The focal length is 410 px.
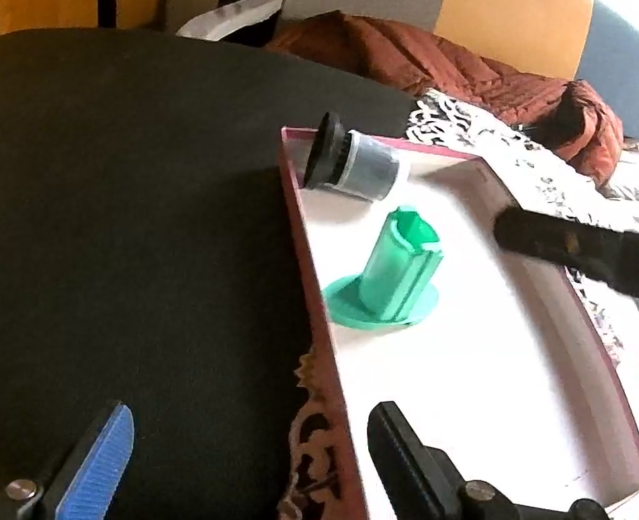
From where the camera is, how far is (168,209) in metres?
0.255

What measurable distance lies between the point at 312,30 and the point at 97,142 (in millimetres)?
669

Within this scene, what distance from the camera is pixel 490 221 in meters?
0.329

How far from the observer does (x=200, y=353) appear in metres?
0.191

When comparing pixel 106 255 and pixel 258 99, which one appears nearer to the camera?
pixel 106 255

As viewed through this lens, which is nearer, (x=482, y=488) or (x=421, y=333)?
(x=482, y=488)

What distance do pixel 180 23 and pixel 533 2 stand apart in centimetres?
112.3

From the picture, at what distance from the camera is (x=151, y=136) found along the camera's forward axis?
31.2 cm

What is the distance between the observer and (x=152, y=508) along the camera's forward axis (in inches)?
5.33

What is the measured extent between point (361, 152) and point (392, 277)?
10.5cm

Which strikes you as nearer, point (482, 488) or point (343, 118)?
point (482, 488)

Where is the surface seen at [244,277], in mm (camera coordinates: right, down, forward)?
(-42, 10, 231)

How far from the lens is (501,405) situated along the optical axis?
0.207 meters

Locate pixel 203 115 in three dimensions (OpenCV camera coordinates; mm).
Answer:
(-101, -133, 350)

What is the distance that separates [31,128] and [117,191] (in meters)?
0.144

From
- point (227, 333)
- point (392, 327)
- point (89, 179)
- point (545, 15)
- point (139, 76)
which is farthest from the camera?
point (545, 15)

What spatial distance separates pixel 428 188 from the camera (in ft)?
1.110

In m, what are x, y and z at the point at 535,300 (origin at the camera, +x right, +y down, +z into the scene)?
(0.161, 0.026, 0.275)

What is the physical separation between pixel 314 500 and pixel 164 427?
0.240ft

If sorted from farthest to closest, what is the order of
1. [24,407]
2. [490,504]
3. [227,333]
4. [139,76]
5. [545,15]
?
[545,15] → [139,76] → [227,333] → [24,407] → [490,504]

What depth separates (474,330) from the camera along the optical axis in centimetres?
24.0

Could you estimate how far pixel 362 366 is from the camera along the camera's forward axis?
203mm

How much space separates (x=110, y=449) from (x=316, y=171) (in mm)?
216
